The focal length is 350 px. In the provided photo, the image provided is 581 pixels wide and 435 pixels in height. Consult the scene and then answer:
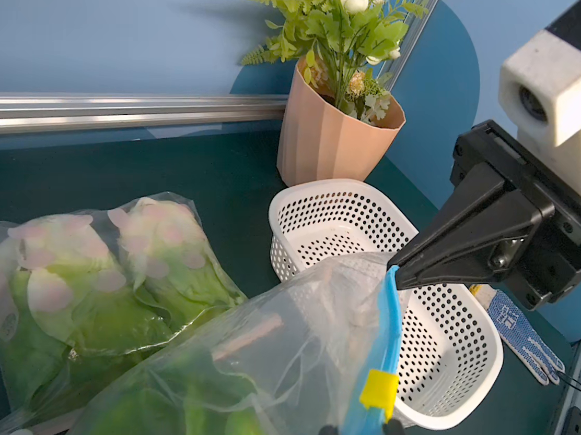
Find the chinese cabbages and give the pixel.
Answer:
[169,431]

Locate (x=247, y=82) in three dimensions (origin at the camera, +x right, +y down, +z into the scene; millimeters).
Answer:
(-65, -210, 625)

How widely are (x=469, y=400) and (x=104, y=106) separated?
1.778ft

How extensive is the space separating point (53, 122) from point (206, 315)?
283 millimetres

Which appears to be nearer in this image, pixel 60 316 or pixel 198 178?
pixel 60 316

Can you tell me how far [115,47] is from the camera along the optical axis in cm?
48.8

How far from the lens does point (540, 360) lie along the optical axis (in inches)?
21.79

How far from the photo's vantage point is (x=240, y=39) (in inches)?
22.22

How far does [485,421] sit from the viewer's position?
0.45m

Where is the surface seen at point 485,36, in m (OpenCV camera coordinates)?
(0.391, -0.340, 0.653)

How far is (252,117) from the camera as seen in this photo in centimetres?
61.4

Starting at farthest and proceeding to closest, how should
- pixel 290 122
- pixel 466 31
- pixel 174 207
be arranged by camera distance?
pixel 466 31
pixel 290 122
pixel 174 207

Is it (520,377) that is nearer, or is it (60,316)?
(60,316)

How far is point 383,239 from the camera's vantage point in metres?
0.57

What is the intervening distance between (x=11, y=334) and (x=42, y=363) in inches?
1.50

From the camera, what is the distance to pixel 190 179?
22.39 inches

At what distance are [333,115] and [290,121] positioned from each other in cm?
8.8

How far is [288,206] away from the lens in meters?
0.49
